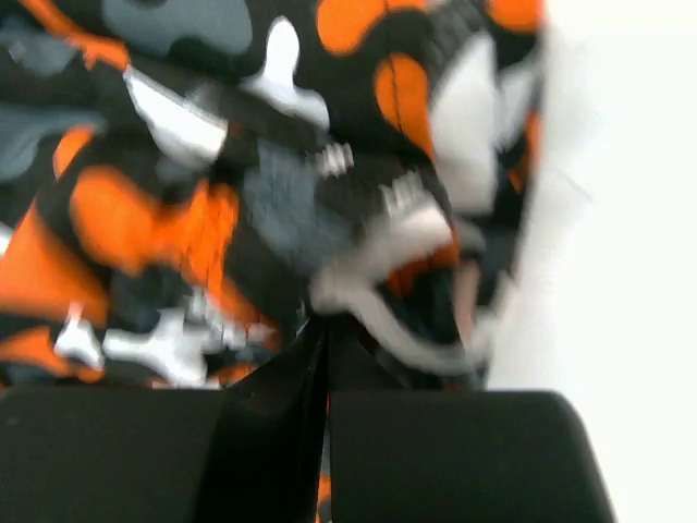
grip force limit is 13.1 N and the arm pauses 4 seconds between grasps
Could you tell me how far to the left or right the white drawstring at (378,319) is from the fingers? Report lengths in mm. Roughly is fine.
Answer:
14 mm right
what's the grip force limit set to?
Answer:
the grip force limit is 13.1 N.
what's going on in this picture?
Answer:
a dark gripper is up close to a crumpled black, orange, grey and white patterned fabric lying on a white surface.
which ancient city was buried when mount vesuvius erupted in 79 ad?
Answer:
pompeii was buried by that eruption, along with nearby herculaneum.
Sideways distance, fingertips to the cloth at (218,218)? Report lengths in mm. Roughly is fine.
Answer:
22 mm left
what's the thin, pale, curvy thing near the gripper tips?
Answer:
looks like a drawstring or cord
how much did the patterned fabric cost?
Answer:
can't tell from the photo
